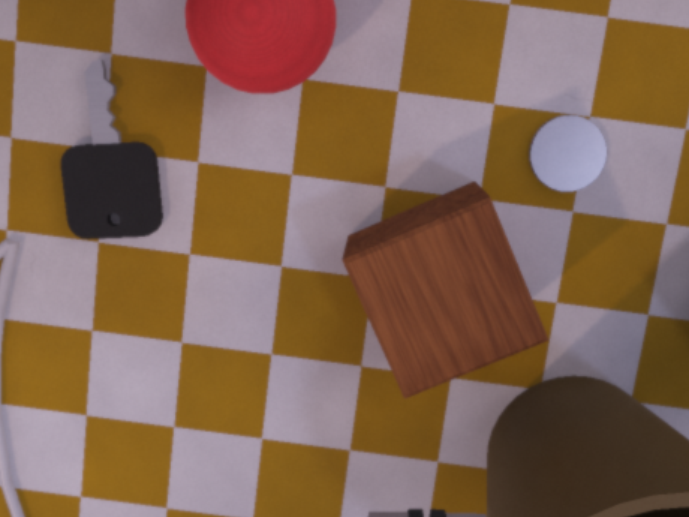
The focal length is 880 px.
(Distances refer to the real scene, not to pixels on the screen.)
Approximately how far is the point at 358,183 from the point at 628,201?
0.080 m

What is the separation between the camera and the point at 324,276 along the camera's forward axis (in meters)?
0.268

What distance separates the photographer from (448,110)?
0.843ft

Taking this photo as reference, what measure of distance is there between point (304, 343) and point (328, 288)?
0.063ft

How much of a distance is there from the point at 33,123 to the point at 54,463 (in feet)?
0.353

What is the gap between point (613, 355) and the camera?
269 mm

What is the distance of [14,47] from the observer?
25.9cm

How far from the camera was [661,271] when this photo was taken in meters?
0.263

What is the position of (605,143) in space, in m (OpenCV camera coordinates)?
(0.076, -0.033, 0.255)

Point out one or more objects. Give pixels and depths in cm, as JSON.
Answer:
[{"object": "coin", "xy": [568, 153], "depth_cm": 25.6}, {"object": "key", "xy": [110, 174], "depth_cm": 26.1}, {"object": "block", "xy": [442, 289], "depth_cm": 22.5}, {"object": "ball", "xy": [261, 15], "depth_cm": 21.6}]

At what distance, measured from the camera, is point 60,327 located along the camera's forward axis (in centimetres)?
27.5

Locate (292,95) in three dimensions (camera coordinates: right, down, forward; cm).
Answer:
(-1.5, -4.8, 25.8)

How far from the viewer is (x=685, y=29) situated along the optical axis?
0.250 metres

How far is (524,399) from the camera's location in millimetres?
264
